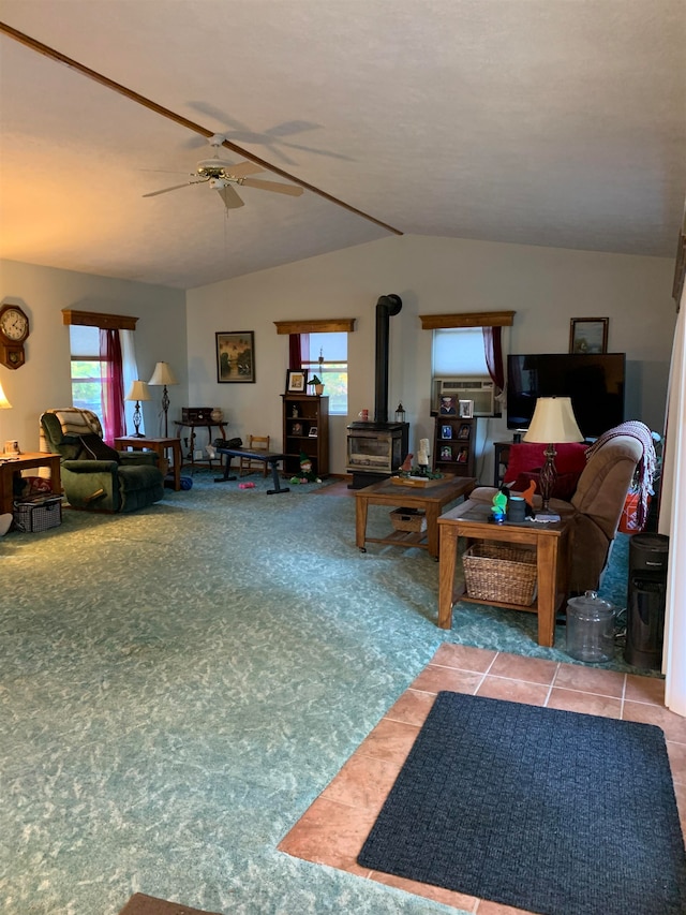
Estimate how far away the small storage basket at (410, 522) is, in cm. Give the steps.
Edges: (390, 520), (426, 520)
True size: about 28.0 cm
Apparent size = 426 - 390 = 36 px
Focal length: about 670 px
Depth = focal length * true size / apparent size = 670 * 28.0 / 36 = 521.1 cm
